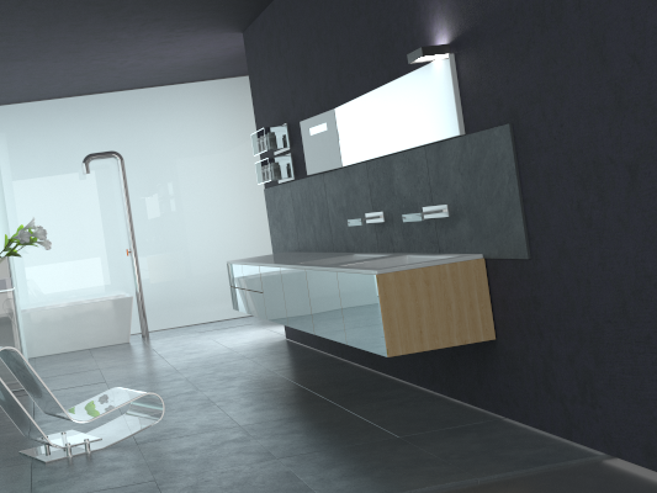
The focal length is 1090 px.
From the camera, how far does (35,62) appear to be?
1302 cm

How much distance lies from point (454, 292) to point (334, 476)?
60.2 inches

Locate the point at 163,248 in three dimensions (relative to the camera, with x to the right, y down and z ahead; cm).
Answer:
(-257, 3, 1687)

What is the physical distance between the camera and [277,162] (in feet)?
38.6

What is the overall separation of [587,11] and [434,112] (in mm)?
2115

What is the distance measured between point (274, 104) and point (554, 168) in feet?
21.3

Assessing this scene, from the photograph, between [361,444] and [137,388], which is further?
[137,388]

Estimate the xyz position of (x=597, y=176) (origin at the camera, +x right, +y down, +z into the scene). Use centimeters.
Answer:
(135, -35, 569)

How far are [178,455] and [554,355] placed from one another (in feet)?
8.54

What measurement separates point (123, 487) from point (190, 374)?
4.76m

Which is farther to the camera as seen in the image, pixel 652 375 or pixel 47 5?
pixel 47 5

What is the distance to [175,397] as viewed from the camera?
9.92 metres

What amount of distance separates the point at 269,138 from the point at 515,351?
17.8 feet

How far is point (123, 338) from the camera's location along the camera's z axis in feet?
51.0

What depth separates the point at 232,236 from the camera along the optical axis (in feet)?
56.3

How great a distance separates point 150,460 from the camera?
288 inches

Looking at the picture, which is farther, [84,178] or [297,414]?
[84,178]

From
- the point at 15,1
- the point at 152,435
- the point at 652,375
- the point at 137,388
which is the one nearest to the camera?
the point at 652,375

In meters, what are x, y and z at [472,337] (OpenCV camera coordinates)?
(0.92, 0.58, 7.16)

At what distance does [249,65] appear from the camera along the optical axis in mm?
13199

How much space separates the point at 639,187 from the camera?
5.33 metres

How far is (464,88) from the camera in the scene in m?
7.12

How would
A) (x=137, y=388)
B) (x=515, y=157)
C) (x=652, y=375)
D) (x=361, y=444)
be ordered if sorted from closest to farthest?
(x=652, y=375) → (x=515, y=157) → (x=361, y=444) → (x=137, y=388)
